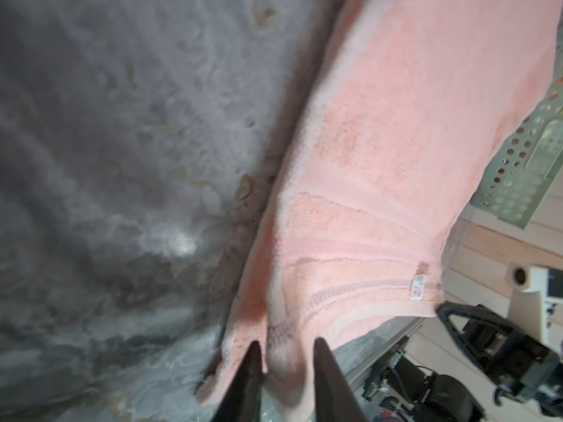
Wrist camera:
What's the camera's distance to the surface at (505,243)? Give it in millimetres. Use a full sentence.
Seen from the camera, the surface at (505,243) lies at a depth of 615 mm.

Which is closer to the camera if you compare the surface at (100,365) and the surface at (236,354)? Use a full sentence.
The nearer to the camera, of the surface at (100,365) and the surface at (236,354), is the surface at (100,365).

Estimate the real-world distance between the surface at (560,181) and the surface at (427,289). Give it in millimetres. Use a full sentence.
The direct distance between the surface at (560,181) and the surface at (427,289) works out to 602 mm.

